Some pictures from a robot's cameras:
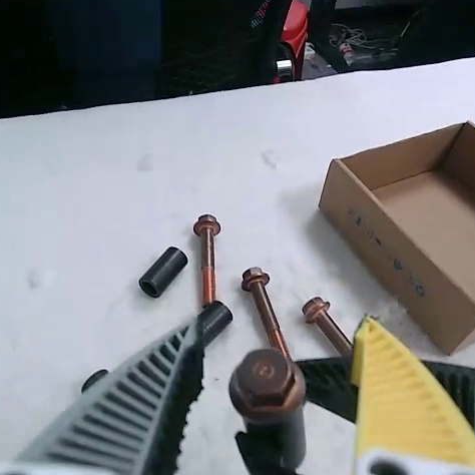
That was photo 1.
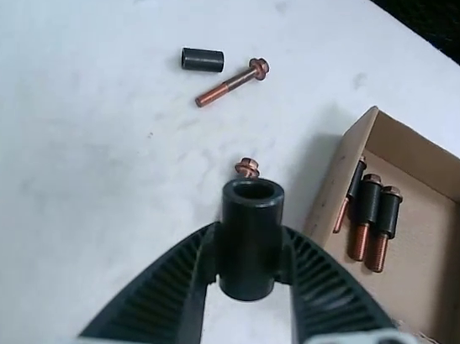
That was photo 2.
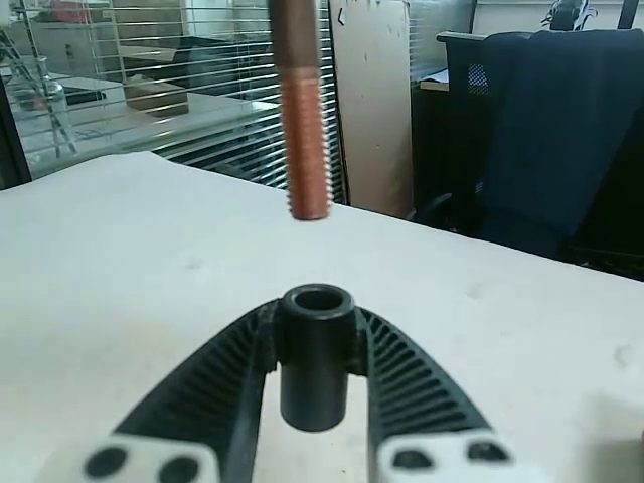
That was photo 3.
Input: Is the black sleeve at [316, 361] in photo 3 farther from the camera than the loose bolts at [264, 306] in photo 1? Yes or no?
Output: No
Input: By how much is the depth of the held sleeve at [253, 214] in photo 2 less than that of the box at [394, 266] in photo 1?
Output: 19.6 cm
